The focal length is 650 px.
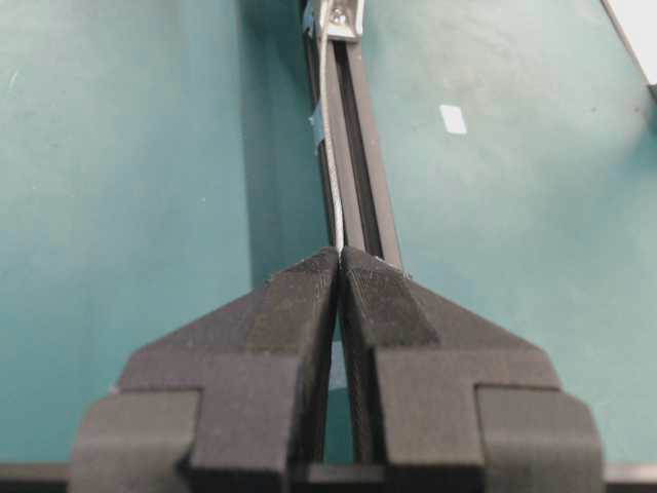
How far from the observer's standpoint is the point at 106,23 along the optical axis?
0.30m

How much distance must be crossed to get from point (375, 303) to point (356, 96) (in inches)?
7.48

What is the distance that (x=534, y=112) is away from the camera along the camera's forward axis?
345 millimetres

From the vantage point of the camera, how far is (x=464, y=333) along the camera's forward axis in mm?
74

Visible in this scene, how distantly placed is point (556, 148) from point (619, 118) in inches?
2.14

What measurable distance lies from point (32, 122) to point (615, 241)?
0.27 metres

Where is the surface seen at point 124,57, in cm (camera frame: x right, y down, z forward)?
(-8.7, -8.4, 29.5)

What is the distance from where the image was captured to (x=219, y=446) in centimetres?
5.7

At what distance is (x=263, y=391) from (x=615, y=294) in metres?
0.27

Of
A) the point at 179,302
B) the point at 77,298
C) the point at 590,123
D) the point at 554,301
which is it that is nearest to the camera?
the point at 554,301

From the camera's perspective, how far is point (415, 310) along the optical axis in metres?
0.08

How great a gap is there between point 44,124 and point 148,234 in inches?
2.59

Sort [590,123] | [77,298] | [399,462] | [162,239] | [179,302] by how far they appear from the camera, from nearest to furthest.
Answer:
[399,462]
[179,302]
[77,298]
[162,239]
[590,123]

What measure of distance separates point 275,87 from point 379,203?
3.86 inches

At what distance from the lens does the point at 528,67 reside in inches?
14.34

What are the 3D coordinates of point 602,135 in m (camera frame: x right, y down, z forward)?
(0.152, -0.057, 0.349)

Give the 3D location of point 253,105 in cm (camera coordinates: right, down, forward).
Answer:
(-3.0, -6.3, 29.9)

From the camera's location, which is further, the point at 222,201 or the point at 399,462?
the point at 222,201

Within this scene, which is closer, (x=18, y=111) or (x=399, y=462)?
(x=399, y=462)

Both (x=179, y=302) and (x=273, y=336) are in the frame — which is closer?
(x=273, y=336)

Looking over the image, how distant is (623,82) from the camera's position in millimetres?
378

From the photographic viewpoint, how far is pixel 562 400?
6.0cm

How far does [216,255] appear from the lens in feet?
0.83
